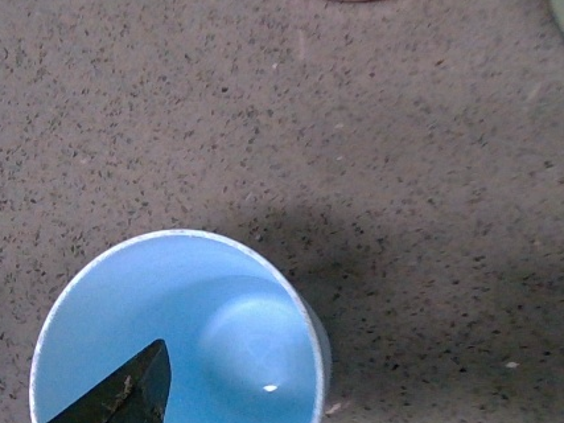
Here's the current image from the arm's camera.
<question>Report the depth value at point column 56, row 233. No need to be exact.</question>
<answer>Approx. 9 inches.</answer>
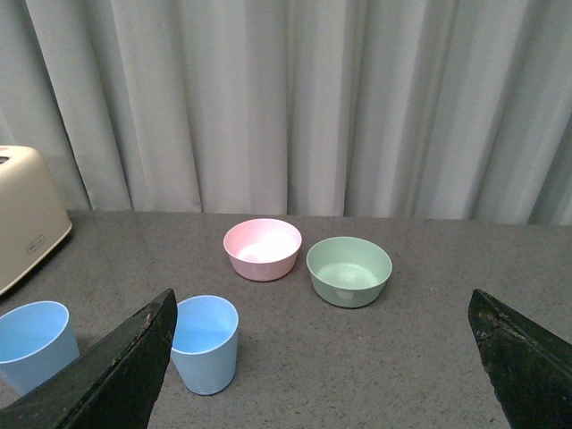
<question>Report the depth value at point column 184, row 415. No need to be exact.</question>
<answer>Approx. 14 inches.</answer>
